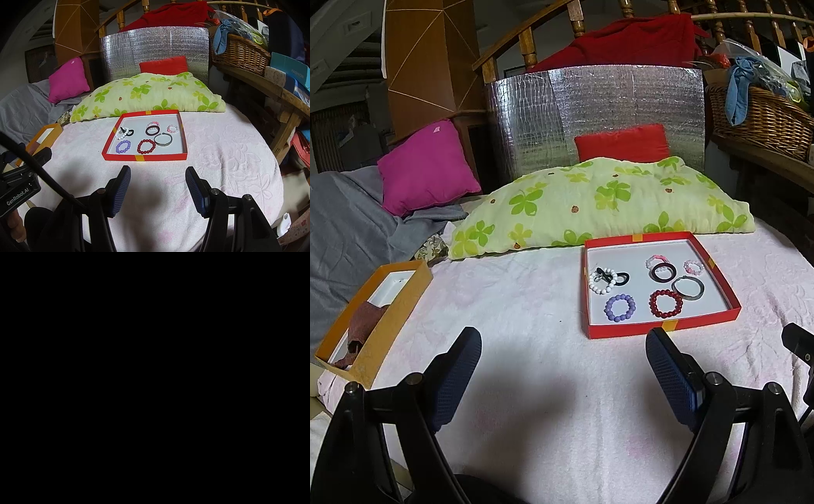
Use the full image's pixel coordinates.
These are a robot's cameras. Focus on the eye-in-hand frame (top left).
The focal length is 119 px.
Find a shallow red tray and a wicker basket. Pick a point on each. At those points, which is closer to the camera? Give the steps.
Shallow red tray: at (145, 157), depth ≈ 34.1 cm
Wicker basket: at (240, 54), depth ≈ 44.1 cm
Depths: 34.1 < 44.1
Closer: shallow red tray
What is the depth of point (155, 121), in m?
0.51
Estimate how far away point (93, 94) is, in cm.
63.1
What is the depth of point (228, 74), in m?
0.66
